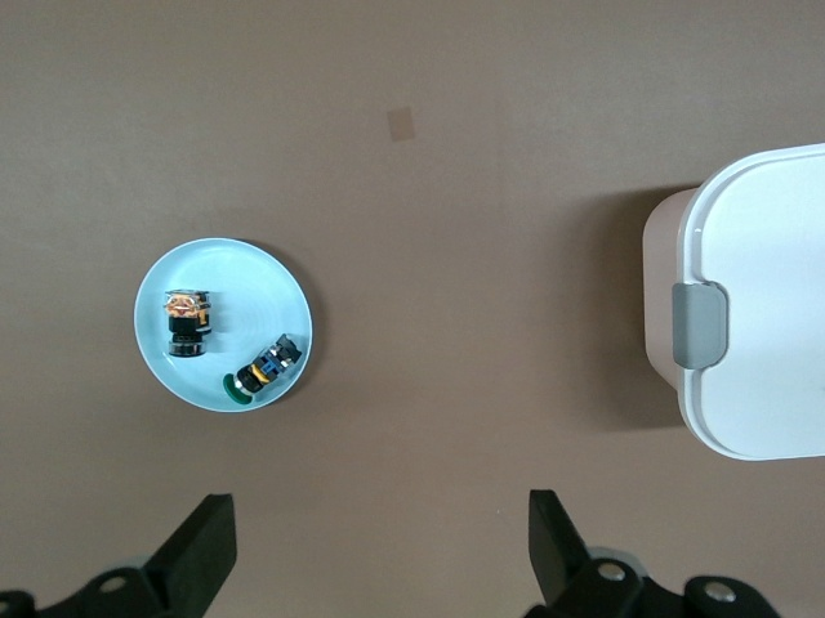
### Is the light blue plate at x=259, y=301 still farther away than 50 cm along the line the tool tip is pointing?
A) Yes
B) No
B) No

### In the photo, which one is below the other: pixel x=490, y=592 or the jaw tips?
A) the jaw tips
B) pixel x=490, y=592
B) pixel x=490, y=592

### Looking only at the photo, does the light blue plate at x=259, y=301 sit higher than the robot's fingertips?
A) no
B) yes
B) yes

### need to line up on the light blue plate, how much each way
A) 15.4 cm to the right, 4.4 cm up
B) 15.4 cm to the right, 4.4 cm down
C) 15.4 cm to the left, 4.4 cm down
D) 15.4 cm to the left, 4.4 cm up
D) 15.4 cm to the left, 4.4 cm up

